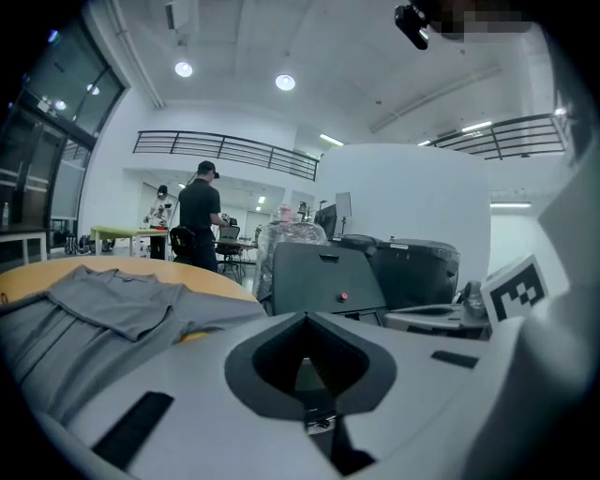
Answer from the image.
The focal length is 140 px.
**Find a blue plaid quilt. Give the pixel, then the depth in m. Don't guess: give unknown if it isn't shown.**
unknown

